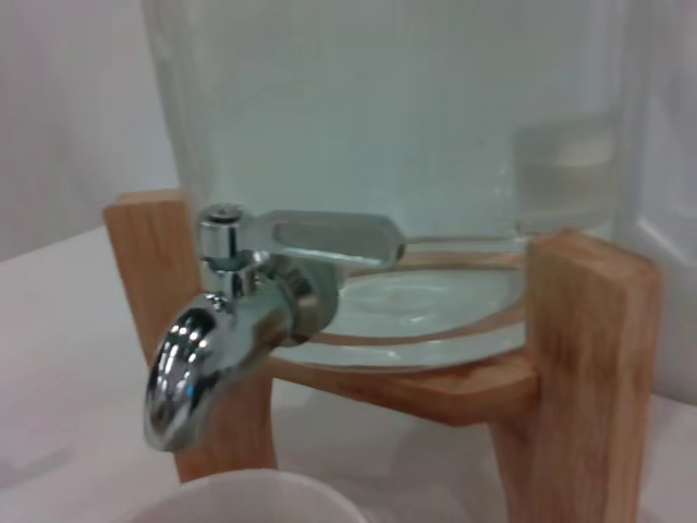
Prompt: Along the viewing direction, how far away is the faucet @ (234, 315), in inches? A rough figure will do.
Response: That's 7 inches.

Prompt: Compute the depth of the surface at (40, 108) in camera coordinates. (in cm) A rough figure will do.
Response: About 71 centimeters.

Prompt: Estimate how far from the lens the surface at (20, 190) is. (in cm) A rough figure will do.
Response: About 81 centimeters from the camera.

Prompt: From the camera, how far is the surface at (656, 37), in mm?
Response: Close to 287 millimeters.

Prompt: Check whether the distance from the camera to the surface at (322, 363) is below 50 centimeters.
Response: yes

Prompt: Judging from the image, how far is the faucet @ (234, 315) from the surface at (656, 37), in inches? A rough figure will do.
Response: Somewhere around 9 inches.

